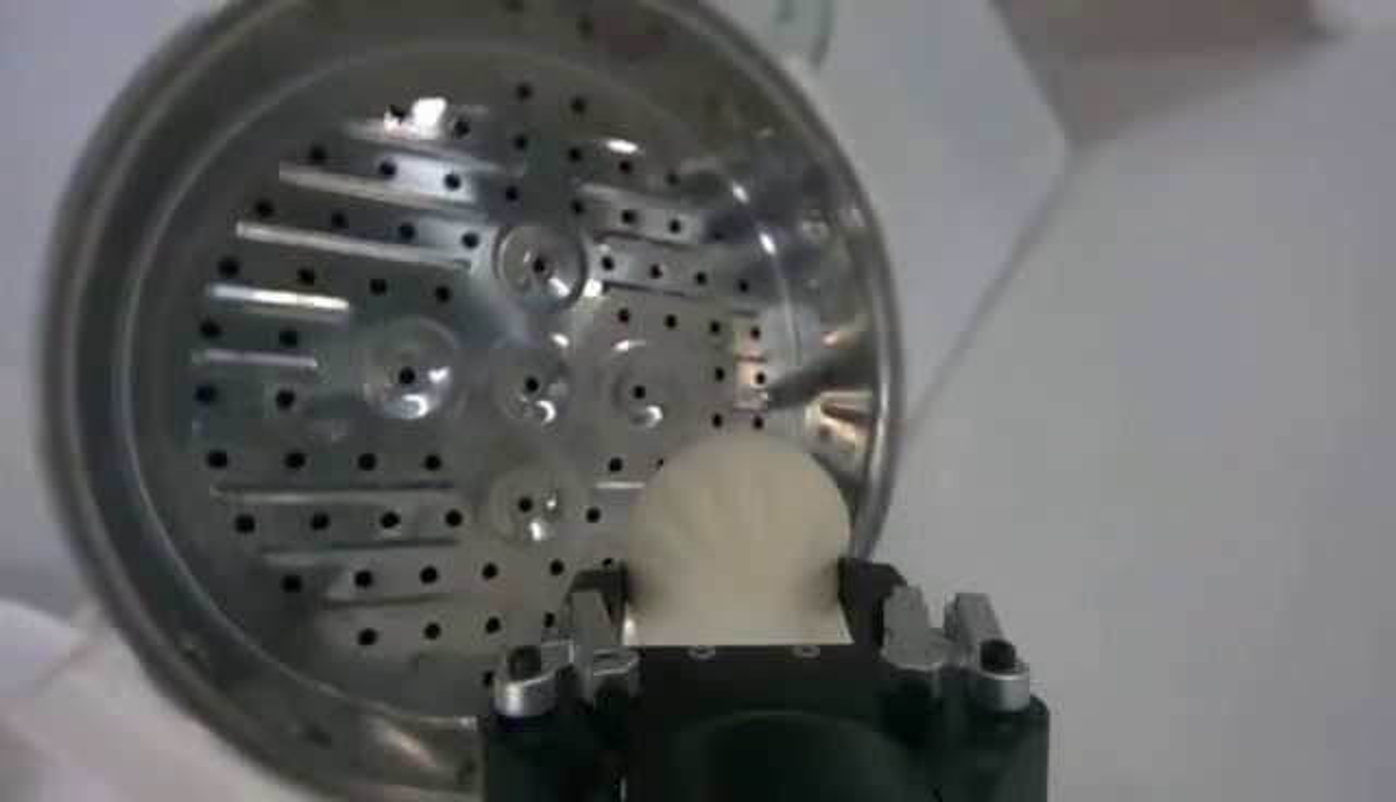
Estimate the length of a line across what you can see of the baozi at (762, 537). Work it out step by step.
Actual span ≈ 7.2 cm
Edges: (631, 537), (849, 537)
Apparent span = 849 − 631 = 218 px
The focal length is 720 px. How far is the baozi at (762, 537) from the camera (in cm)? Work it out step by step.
Depth = focal length × actual span / apparent span = 720 × 7.2 / 218 = 23.8 cm
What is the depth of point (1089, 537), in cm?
44.8
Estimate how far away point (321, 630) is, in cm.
27.5
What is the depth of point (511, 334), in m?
0.307
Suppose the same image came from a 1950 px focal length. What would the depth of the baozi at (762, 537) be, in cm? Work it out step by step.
Depth = focal length × actual span / apparent span = 1950 × 7.2 / 218 = 64.4 cm
